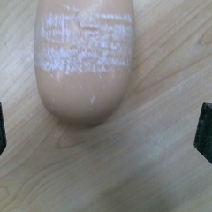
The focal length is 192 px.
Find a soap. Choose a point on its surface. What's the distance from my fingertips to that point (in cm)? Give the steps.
Where the fingertips would meet: pixel (96, 109), depth ≈ 11.2 cm
Soap: pixel (85, 62), depth ≈ 10.2 cm
Ahead = object depth - fingertip depth = 10.2 - 11.2 = -1.0 cm
Right of the fingertips ≈ -0.7 cm
Down from the fingertips ≈ -2.5 cm
Straight-line distance = √(ahead² + right² + down²) = √((-1.0)² + (-0.7)² + (-2.5)²) = 2.8 cm
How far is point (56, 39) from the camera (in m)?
0.10
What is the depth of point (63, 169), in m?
0.14
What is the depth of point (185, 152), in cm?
13.4
